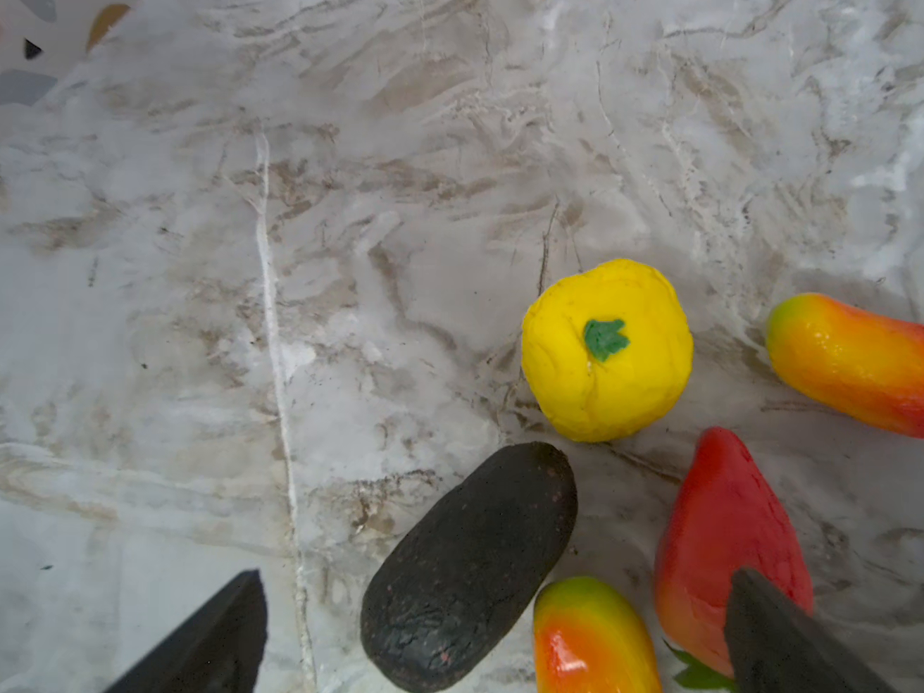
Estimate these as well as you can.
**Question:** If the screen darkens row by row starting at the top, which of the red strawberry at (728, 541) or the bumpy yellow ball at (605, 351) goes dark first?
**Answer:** The bumpy yellow ball.

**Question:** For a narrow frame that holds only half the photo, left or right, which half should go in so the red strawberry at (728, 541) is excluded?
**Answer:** Left.

